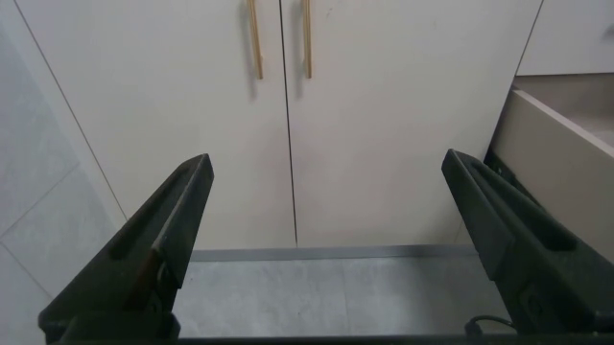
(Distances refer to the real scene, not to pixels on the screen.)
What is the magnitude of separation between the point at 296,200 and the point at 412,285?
41.9cm

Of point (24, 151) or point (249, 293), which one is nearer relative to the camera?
point (24, 151)

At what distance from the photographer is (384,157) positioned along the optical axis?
0.65m

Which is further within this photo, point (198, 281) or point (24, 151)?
point (198, 281)

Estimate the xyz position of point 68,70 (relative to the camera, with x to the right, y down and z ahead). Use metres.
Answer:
(-0.407, -0.184, 0.534)

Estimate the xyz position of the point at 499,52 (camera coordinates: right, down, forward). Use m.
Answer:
(0.329, -0.211, 0.521)

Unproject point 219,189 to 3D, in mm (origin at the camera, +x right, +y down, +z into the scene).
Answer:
(-190, 28, 698)

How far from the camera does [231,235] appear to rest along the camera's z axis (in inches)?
31.17

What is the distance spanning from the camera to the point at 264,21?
0.49 meters

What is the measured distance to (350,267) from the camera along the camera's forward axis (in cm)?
90.9

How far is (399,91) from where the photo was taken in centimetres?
56.3

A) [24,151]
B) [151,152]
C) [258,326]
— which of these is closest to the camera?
[24,151]

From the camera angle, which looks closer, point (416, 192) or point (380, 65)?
point (380, 65)

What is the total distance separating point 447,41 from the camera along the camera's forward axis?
0.51 meters

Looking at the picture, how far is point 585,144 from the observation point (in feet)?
1.42

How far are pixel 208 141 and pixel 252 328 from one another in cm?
48.0

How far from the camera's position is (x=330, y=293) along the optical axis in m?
0.84

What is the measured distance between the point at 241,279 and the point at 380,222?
1.392 ft

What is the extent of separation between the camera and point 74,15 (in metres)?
0.48

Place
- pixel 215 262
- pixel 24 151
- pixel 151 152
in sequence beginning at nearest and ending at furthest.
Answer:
pixel 24 151 → pixel 151 152 → pixel 215 262

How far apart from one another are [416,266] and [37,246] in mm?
883

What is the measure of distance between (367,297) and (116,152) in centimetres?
69.5

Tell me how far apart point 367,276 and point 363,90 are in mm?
548
